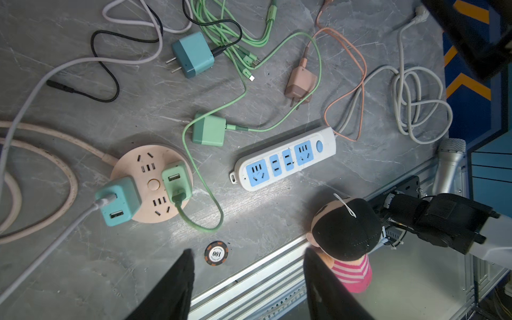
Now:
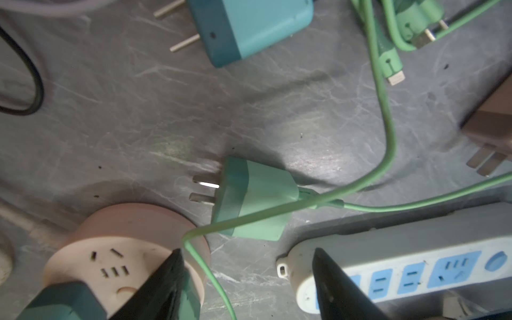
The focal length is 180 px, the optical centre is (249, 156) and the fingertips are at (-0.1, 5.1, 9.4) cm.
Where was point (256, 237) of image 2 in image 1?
[211, 142]
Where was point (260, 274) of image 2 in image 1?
[222, 186]
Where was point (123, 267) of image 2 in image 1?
[152, 164]
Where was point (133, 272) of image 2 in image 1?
[157, 167]
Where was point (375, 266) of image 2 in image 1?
[268, 153]
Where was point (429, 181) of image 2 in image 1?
[284, 119]
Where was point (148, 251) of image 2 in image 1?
[165, 152]
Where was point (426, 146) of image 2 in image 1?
[276, 104]
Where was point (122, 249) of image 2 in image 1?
[152, 152]
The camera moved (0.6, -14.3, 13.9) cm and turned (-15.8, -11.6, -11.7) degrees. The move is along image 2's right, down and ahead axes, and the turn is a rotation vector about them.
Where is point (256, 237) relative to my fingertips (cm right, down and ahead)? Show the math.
Match in image 1: (211, 142)
Lens distortion: small
Without the rotation = (211, 142) rotated by (15.8, 11.6, 11.7) degrees = (256, 86)
Shift in y = 86 - 237 = -151 px
Pixels from centre = 86 - 156 = -70 px
Depth = (focal length * move down - pixels from centre * move ahead) / shift = (180 * (-14.3) - (-70) * 13.9) / (-151) = (-2574 - (-973)) / (-151) = -1601 / (-151) = 10.6 cm
Right of the camera ~ 0.4 cm
Down from the camera ~ 4.4 cm
Offset = (right, down, depth) - fingertips = (0.4, 4.4, 10.6) - (-0.1, 5.1, 9.4) = (0.5, -0.7, 1.2) cm
If I closed now, would that point be between the fingertips? maybe
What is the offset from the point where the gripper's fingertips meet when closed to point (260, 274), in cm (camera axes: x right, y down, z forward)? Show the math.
Match in image 1: (222, 186)
Lens distortion: small
Without the rotation = (222, 186) rotated by (15.8, 11.6, 11.7) degrees = (258, 134)
Shift in y = 134 - 274 = -140 px
Pixels from centre = 134 - 156 = -22 px
Depth = (focal length * move down - pixels from centre * move ahead) / shift = (180 * (-14.3) - (-22) * 13.9) / (-140) = (-2574 - (-305.8)) / (-140) = -2268.2 / (-140) = 16.2 cm
Right of the camera ~ 0.9 cm
Down from the camera ~ 9.9 cm
Offset = (right, down, depth) - fingertips = (0.9, 9.9, 16.2) - (-0.1, 5.1, 9.4) = (1.0, 4.8, 6.8) cm
If I closed now, would that point be between the fingertips? no
